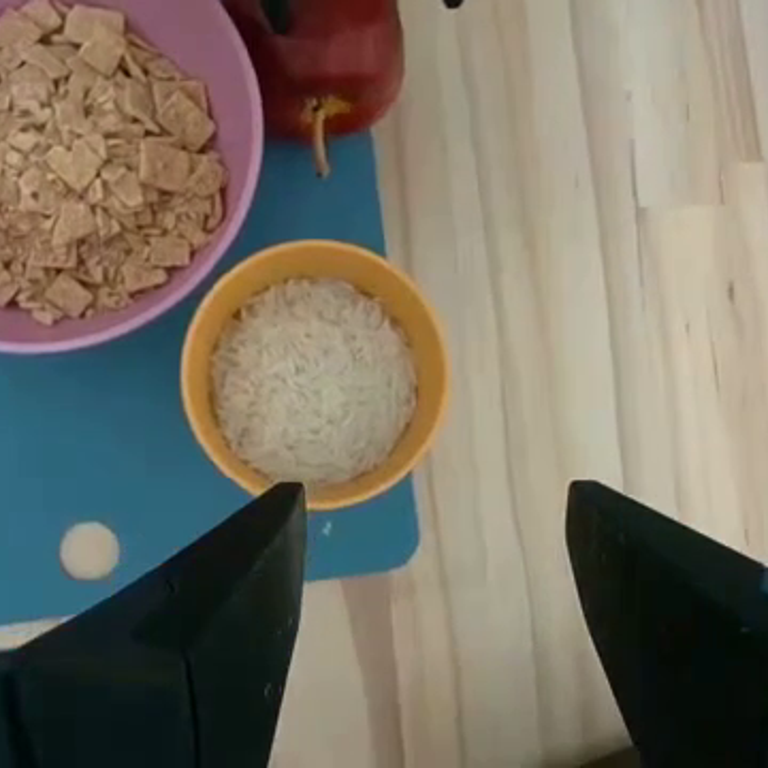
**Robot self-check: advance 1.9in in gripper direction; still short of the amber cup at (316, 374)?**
yep

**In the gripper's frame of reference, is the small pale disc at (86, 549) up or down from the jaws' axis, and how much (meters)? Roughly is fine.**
down 0.11m

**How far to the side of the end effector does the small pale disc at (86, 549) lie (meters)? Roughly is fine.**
left 0.13m

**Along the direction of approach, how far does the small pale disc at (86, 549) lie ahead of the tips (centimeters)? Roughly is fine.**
15cm

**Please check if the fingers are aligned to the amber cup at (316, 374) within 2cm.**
nope

